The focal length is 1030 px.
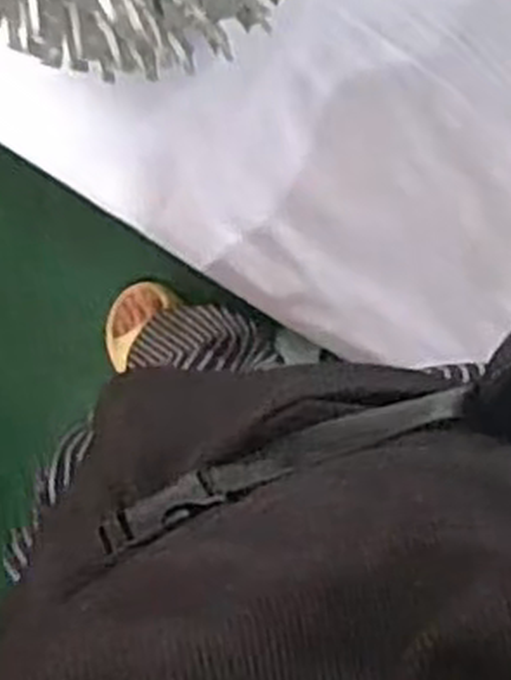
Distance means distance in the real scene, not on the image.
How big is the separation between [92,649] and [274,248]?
1.624 feet

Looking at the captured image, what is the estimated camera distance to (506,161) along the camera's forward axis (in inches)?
26.41

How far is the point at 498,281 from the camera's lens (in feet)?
2.24

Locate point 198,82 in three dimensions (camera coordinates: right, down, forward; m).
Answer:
(-0.035, -0.161, 0.662)

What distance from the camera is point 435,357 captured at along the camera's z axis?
2.257 ft

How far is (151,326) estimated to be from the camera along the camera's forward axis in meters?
1.30

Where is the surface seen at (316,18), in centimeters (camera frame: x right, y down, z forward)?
(3.8, -20.0, 65.9)

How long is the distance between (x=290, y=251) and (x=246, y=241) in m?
0.03

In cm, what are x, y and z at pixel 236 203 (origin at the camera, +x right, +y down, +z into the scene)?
(-1.2, -8.9, 68.4)

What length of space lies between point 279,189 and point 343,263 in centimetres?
6.4

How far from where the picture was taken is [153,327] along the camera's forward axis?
1.30 metres

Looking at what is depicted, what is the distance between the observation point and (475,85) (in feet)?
2.17

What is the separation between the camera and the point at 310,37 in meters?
0.66

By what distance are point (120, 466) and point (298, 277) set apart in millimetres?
270

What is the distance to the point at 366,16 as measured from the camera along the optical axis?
2.162 feet

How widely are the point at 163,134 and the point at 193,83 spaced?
0.126ft

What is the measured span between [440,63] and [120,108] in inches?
8.10

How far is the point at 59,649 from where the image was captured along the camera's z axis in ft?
0.70
